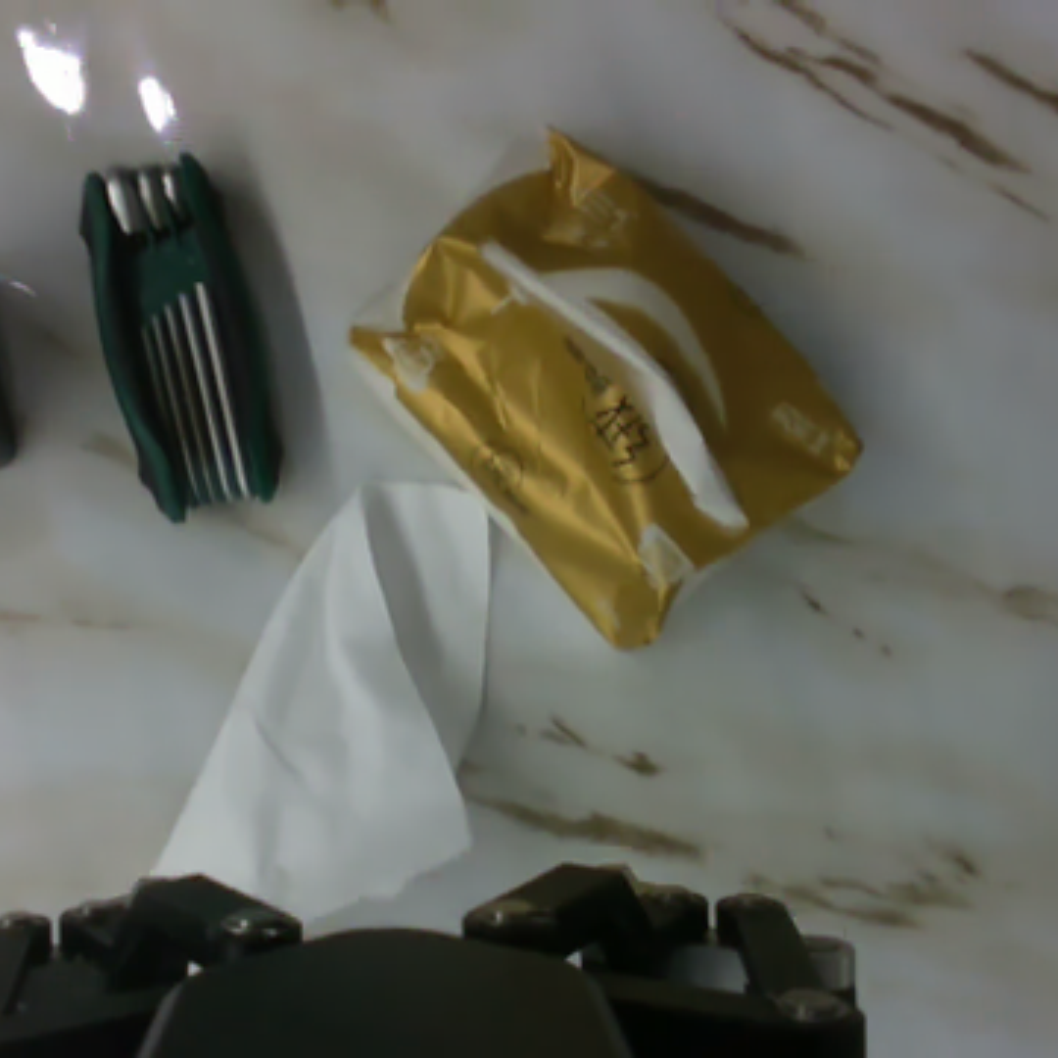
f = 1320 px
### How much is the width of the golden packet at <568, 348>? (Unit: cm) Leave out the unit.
12.2

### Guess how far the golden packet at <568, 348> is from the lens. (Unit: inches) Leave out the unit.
14.4

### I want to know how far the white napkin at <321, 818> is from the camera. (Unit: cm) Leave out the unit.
42.1

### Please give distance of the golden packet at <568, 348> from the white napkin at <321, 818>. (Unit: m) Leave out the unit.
0.168

